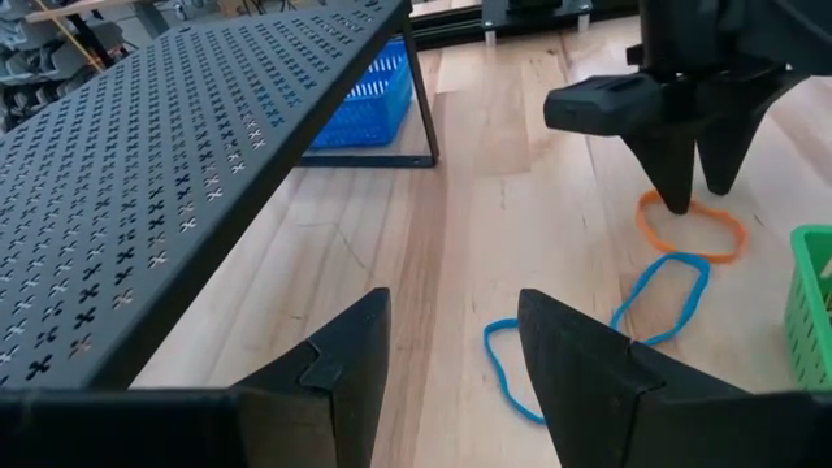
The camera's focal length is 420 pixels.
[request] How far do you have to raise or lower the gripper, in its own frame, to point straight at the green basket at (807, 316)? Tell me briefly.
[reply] You'd move 1.2 in down.
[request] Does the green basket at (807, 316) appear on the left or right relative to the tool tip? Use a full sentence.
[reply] Horizontally, the green basket at (807, 316) is offset from the gripper to the right.
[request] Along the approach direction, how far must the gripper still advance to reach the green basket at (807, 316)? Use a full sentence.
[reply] To be level with the green basket at (807, 316), the gripper must still advance 2.0 in.
